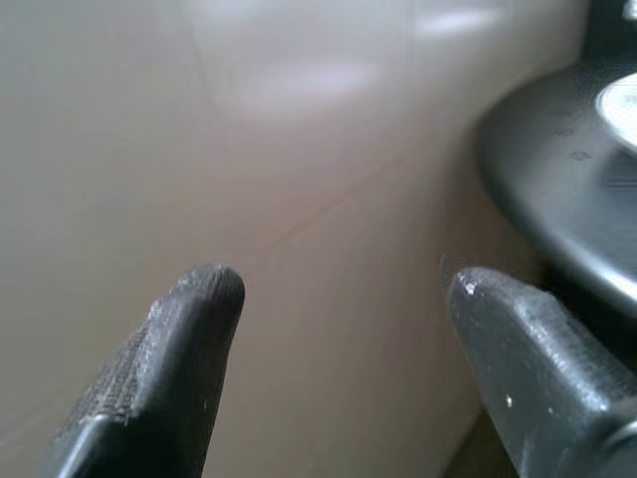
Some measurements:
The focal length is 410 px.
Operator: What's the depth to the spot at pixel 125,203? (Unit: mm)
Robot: About 197 mm
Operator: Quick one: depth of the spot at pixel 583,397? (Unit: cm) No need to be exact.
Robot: About 6 cm
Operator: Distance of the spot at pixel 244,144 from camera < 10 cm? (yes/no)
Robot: No
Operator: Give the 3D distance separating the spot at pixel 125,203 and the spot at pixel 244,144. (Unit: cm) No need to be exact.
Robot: About 8 cm
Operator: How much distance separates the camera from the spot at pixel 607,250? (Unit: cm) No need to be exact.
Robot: About 24 cm
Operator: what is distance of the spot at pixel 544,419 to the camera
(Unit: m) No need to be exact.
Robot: About 0.06 m
